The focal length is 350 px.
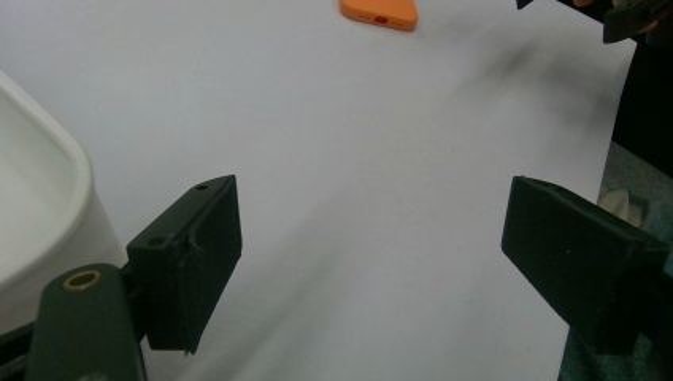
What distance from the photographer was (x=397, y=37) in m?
0.316

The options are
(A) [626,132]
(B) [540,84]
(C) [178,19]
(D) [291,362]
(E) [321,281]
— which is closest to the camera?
(D) [291,362]

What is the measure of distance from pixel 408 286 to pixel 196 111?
0.162 metres

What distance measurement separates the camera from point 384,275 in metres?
0.179

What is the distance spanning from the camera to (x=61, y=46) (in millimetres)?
219

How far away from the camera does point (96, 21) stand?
23.9 cm

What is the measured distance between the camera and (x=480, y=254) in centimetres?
20.0

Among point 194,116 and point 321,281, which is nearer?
point 321,281

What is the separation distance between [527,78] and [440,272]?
0.785 feet

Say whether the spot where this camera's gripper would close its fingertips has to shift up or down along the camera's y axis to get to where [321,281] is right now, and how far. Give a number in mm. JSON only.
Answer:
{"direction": "down", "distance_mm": 43}

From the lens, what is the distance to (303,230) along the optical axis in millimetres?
183

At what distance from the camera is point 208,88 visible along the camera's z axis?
0.227 meters

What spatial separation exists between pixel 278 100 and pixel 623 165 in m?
1.393

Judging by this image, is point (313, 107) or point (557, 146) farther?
point (557, 146)

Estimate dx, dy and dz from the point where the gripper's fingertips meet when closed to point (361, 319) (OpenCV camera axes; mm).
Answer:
(2, 59, 51)

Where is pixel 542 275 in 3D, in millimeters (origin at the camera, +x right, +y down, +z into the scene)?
(50, 21, 84)

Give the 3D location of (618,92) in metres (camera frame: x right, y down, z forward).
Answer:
(0.285, -0.099, 0.345)

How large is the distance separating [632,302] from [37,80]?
0.281 m

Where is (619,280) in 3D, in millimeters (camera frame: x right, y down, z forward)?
(54, 17, 65)

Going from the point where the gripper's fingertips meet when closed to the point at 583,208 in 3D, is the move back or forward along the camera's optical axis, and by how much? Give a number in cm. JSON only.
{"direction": "back", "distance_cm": 3.8}

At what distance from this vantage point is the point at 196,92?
0.222 m

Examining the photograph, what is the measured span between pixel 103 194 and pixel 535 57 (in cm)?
39.2

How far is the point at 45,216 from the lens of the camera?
0.509ft

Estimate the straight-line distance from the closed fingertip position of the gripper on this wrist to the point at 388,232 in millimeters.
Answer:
88

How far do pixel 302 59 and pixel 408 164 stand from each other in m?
0.118

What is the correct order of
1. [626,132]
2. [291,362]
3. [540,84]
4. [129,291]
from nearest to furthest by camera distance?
[129,291]
[291,362]
[540,84]
[626,132]

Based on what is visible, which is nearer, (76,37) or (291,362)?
(291,362)
